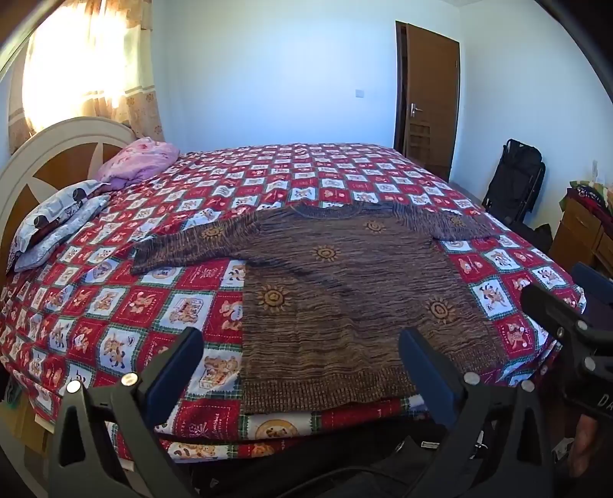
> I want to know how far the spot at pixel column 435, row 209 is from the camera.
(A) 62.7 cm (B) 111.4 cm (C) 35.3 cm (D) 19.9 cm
A
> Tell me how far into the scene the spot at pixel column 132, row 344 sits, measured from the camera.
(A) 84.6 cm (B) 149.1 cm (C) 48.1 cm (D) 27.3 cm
D
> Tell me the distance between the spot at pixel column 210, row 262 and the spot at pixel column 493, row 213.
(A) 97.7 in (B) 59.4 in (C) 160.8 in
A
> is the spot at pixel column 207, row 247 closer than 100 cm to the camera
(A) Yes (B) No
A
